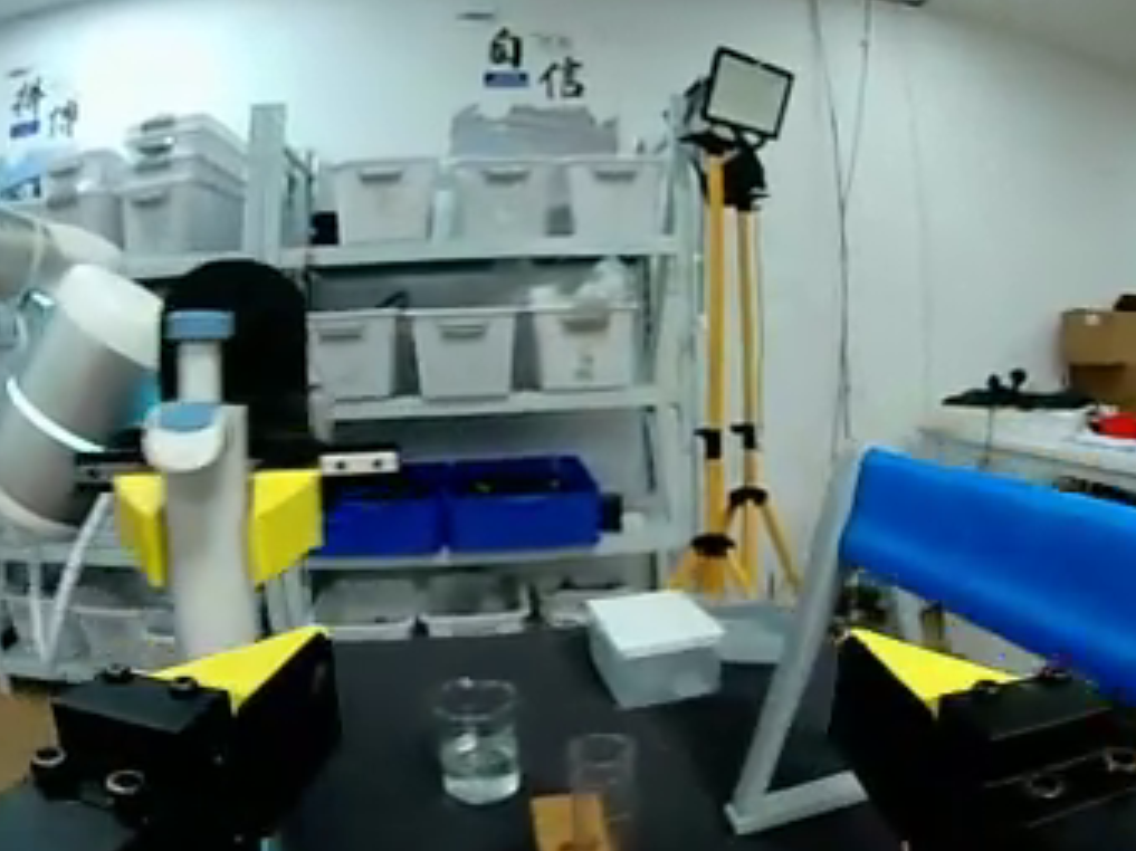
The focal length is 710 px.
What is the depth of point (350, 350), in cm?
175.7
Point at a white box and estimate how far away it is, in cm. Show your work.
Pixel: (460, 343)
Endpoints: (417, 351), (514, 351)
Size in pixels = 514 - 417 = 97 px
Real size ≈ 25.1 cm
Distance from the camera = focal length · real size / size in pixels = 710 · 25.1 / 97 = 183.7 cm
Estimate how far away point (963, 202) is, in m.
2.752
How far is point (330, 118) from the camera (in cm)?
226.0
